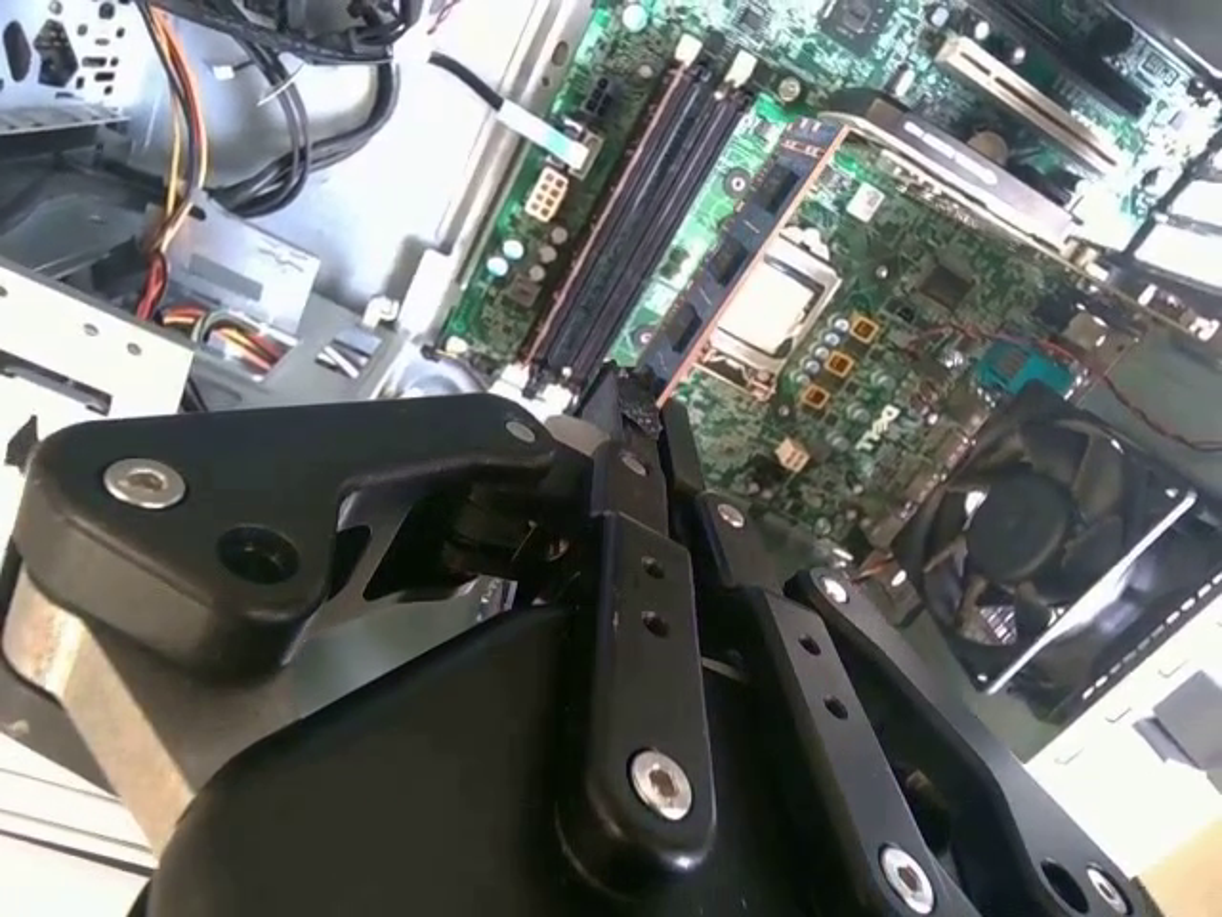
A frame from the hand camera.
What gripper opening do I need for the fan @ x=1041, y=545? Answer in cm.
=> 9.2 cm or so.
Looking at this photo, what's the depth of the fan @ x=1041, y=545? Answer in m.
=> Roughly 0.262 m from the viewpoint.
